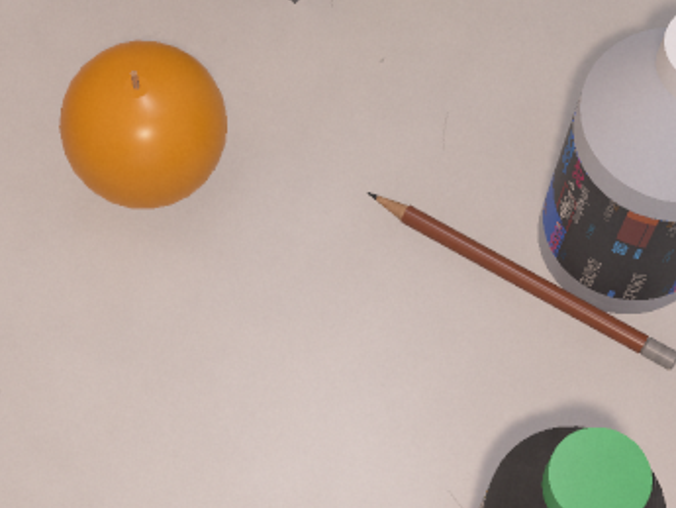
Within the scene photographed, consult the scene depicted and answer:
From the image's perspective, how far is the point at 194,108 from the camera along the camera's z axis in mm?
602

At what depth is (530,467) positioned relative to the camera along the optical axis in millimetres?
491

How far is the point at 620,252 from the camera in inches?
22.90

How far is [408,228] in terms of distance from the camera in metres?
0.644

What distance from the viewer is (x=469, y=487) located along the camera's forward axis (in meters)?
0.602
